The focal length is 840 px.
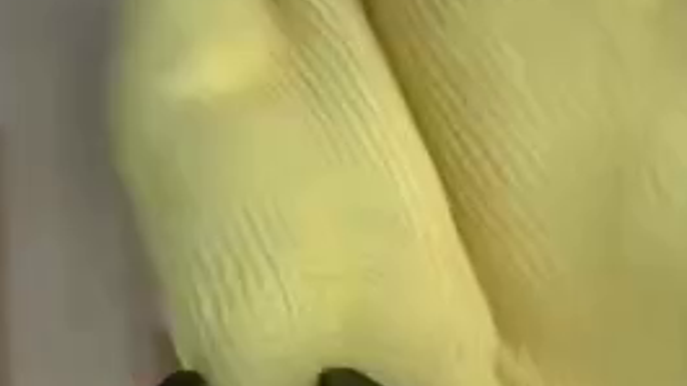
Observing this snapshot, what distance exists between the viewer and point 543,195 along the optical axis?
0.12 meters

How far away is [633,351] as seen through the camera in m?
0.11

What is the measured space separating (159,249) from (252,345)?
0.02m

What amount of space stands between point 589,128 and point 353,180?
0.03 m

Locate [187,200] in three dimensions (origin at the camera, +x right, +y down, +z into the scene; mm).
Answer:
(-21, 1, 110)

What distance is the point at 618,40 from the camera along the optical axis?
121 mm

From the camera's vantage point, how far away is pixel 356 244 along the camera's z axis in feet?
0.37

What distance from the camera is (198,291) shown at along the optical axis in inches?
4.16

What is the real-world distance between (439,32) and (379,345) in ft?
0.15

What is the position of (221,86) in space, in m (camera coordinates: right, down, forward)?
(-0.017, -0.015, 0.117)

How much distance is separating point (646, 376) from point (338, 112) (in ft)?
0.17

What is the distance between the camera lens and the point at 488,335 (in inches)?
4.52

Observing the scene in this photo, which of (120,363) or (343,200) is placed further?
(120,363)

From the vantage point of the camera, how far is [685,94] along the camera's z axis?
0.12m

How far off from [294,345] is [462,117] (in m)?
0.04

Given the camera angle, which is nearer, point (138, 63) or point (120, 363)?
point (138, 63)

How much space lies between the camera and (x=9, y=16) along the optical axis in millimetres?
204

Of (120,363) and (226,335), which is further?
(120,363)

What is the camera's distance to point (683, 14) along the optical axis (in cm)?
12.1

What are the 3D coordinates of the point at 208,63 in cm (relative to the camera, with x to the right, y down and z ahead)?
(-1.9, -1.8, 11.8)

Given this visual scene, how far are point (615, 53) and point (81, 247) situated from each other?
0.11m
